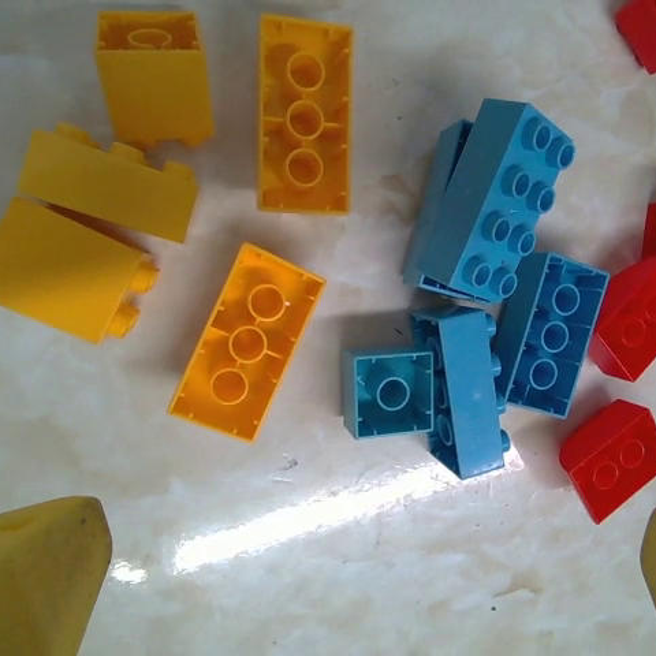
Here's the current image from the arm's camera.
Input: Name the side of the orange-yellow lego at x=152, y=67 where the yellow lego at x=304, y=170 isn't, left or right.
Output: left
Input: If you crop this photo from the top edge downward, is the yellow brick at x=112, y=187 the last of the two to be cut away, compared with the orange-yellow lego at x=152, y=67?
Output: yes
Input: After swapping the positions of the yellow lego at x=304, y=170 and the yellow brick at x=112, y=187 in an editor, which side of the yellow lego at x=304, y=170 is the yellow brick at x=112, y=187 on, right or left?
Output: right
